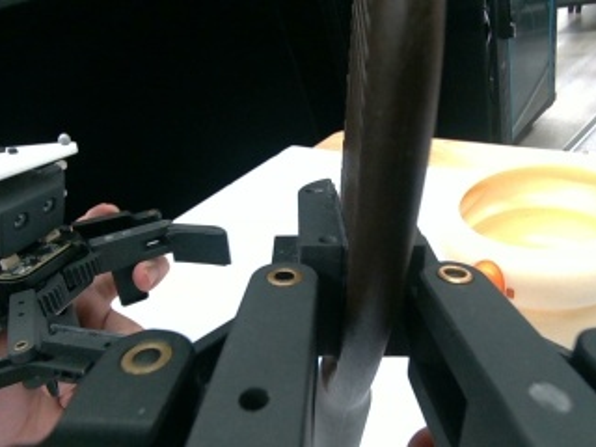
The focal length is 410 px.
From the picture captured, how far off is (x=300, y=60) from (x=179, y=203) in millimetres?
635

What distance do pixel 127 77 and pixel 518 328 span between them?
1.182 meters

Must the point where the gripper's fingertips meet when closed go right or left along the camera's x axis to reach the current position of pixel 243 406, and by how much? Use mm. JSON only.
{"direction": "left", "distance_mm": 21}

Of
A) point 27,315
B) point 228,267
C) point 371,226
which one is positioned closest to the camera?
point 371,226

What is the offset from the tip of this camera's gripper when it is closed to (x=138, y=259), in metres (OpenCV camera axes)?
(-0.109, 0.015, 0.136)

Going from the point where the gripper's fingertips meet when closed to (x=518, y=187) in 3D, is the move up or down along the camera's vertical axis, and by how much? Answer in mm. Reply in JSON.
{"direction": "up", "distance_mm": 28}

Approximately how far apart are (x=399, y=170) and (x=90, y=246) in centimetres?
22.3

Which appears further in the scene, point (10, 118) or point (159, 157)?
point (159, 157)

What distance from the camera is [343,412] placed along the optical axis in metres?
0.089

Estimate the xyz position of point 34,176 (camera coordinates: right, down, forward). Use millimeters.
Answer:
(-140, -25, 220)

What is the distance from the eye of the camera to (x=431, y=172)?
1.451 feet

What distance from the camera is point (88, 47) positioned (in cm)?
100.0

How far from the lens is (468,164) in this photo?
44.8cm

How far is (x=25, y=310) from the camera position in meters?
0.184

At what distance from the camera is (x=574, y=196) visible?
0.715 ft

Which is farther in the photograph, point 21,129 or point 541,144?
point 541,144

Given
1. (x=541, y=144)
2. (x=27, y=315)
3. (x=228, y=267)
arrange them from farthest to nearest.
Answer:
(x=541, y=144), (x=228, y=267), (x=27, y=315)

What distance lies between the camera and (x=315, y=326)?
0.065 metres

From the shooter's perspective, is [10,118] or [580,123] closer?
[10,118]

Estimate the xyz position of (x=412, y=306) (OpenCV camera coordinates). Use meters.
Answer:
(0.024, 0.017, 0.083)

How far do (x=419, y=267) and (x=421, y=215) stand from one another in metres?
0.316

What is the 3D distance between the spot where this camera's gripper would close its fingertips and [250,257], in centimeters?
31.2

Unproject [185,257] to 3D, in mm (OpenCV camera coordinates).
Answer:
(-71, 22, 261)

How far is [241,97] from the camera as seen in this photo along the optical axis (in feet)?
4.198

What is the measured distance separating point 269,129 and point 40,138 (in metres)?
0.652

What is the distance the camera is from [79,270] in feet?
0.728

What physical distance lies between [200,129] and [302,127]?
0.390m
